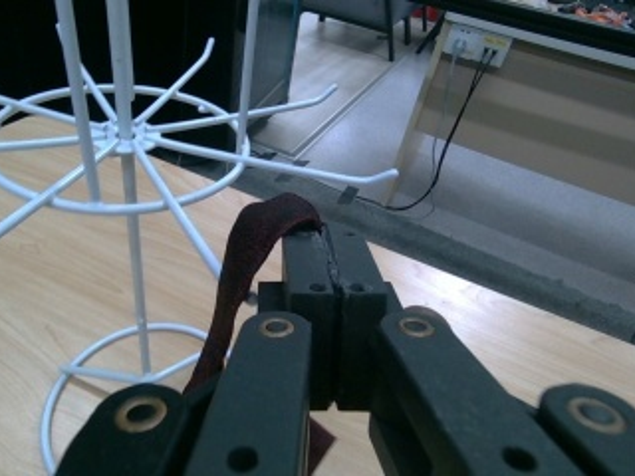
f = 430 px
the spot at pixel (x=552, y=153) depth estimate	138 cm
the spot at pixel (x=171, y=112) depth from viewpoint	159 cm
the spot at pixel (x=536, y=332) distance from lens	41 cm
measured depth of the spot at pixel (x=524, y=102)	132 cm
the spot at pixel (x=268, y=34) range from camera	181 cm
depth of the spot at pixel (x=139, y=131)	17 cm
distance from the spot at pixel (x=431, y=322) to the spot at pixel (x=536, y=332)	39 cm
